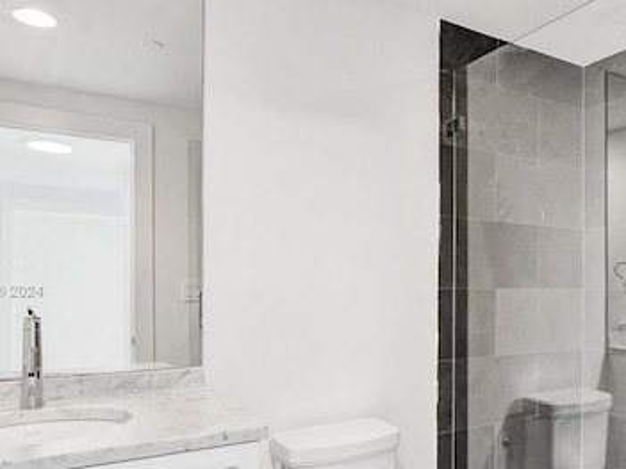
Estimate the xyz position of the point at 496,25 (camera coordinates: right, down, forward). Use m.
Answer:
(0.79, -0.88, 2.45)

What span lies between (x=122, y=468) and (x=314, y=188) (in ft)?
3.84

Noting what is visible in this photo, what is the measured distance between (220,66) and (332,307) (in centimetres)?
89

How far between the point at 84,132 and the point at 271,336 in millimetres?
855

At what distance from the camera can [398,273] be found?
222cm

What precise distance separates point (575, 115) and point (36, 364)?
1.86 metres

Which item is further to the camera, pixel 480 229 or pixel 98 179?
pixel 480 229

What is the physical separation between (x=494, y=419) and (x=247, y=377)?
102cm

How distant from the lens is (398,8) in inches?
91.4

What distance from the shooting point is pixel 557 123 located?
204 centimetres

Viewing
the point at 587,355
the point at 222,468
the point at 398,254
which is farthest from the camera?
the point at 398,254

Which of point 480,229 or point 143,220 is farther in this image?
point 480,229

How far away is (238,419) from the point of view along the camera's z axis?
4.53ft

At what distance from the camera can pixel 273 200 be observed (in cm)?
201

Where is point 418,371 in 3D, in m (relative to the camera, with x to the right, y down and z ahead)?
(0.43, 0.55, 2.23)

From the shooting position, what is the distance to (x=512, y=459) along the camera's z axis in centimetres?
210

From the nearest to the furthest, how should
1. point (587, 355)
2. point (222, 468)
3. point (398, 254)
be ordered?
point (222, 468) → point (587, 355) → point (398, 254)

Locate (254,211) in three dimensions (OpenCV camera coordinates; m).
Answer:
(-0.19, -0.07, 1.97)

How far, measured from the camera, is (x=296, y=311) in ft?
6.61

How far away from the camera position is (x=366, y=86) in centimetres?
222

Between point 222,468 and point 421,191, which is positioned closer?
point 222,468

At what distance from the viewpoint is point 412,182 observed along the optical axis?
7.50 ft

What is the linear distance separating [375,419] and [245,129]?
112cm
